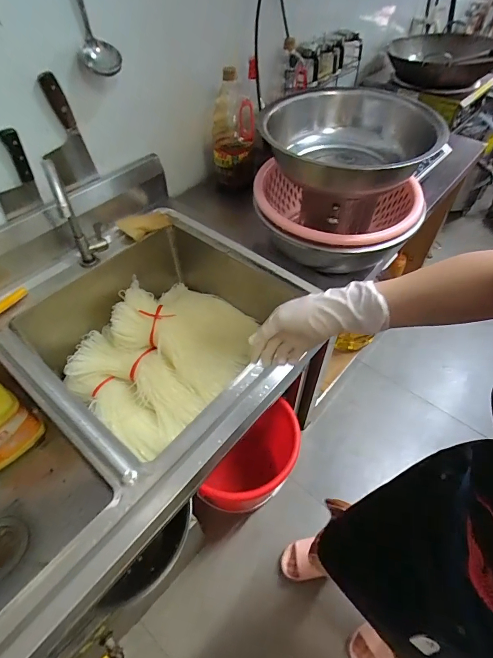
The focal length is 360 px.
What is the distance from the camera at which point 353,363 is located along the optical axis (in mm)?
1432

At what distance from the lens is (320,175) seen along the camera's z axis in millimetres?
659

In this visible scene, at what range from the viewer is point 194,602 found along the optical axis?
3.568 ft

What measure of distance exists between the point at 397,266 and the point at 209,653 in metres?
1.485

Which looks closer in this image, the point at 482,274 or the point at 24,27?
the point at 482,274

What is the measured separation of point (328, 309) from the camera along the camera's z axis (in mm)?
452

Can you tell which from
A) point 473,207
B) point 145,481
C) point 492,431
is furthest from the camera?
point 473,207

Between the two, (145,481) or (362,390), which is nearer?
(145,481)

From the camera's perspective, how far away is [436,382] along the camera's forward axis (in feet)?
4.728

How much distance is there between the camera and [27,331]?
2.703 feet

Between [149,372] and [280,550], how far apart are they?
29.51 inches

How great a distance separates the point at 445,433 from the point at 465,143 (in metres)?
1.021

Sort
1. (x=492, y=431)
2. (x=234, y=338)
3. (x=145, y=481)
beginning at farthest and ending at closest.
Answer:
1. (x=492, y=431)
2. (x=234, y=338)
3. (x=145, y=481)

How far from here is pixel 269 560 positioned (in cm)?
115.2

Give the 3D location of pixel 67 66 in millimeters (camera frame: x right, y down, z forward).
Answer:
(-339, -498, 691)

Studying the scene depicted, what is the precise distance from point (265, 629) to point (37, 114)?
141.2cm

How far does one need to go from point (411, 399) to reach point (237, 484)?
0.849 m

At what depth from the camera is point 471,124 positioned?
5.114 ft

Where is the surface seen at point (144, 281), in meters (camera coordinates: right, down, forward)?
(-0.295, -0.138, 1.057)

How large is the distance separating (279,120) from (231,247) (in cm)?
28.5

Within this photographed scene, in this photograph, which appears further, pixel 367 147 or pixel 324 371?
pixel 324 371

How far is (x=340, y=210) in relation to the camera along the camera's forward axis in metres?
0.759

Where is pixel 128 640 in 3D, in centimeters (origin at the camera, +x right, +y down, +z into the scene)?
(-32.9, 86.3, 101.1)
